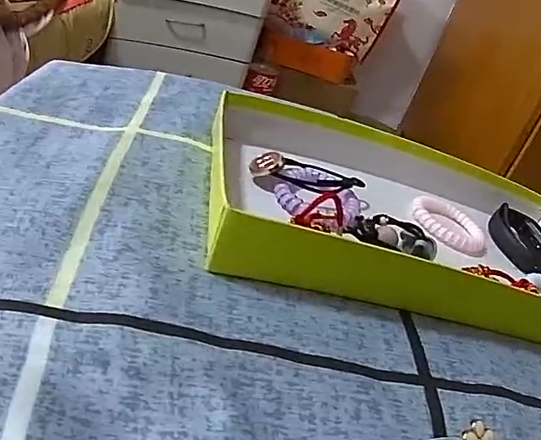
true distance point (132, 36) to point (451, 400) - 51.0 in
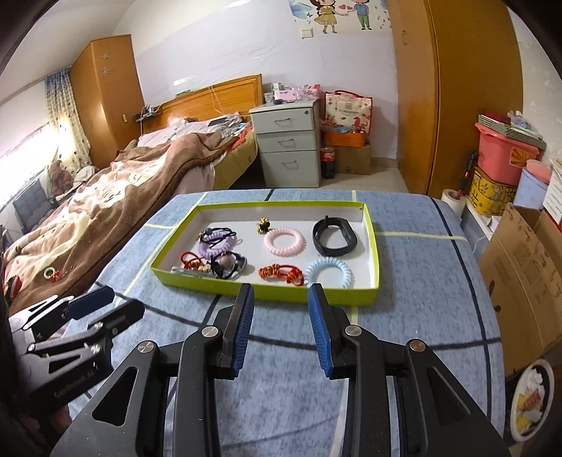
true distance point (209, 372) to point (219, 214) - 12.3 in
